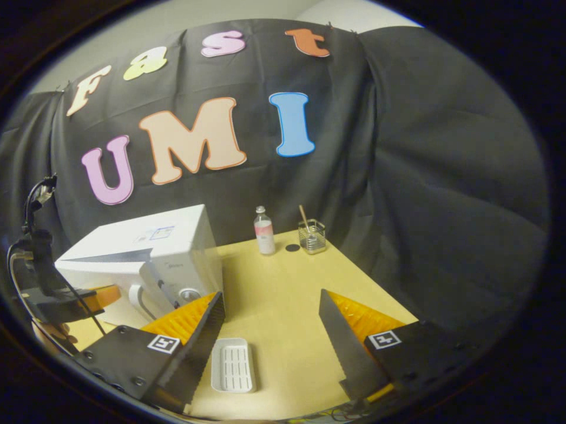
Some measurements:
(1) Which is nearer to the camera, would you say: the surface at [376, 338] or the surface at [223, 226]?
Solution: The surface at [376, 338].
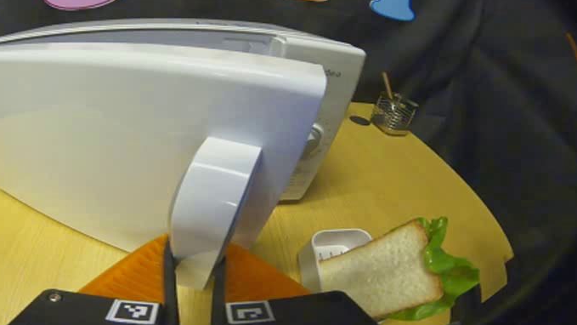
(2) Which is nearer to the camera, would you say: the surface at [1, 118] or the surface at [241, 309]?
Solution: The surface at [241, 309].
